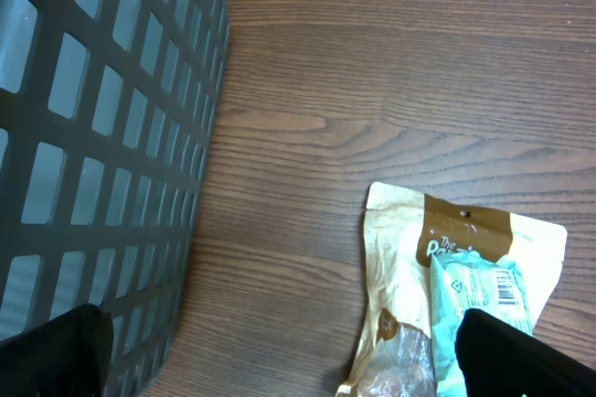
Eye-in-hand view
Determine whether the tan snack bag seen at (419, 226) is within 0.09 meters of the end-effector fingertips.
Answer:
No
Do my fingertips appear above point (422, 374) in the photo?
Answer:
Yes
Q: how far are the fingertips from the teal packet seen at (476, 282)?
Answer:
0.206 meters
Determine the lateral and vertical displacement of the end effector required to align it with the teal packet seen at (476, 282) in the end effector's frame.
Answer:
Right: 0.138 meters and down: 0.088 meters
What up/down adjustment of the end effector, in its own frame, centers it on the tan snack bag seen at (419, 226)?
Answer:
Down: 0.066 meters
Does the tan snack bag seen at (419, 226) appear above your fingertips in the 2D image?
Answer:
Yes
